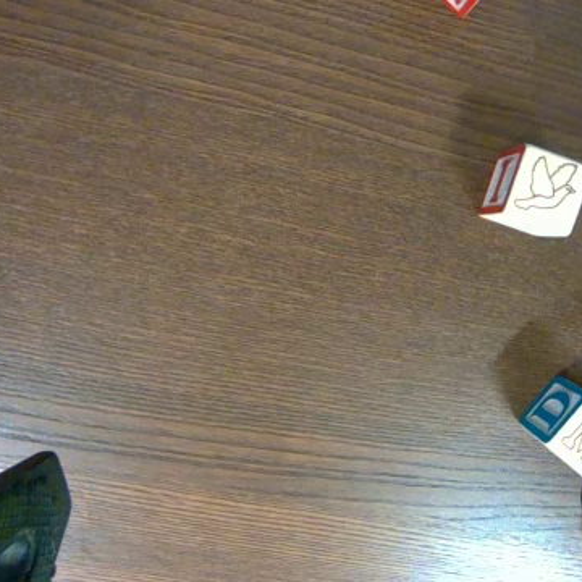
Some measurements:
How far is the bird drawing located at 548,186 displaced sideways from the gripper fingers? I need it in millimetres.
89 millimetres to the right

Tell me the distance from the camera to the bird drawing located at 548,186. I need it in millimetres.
211 millimetres

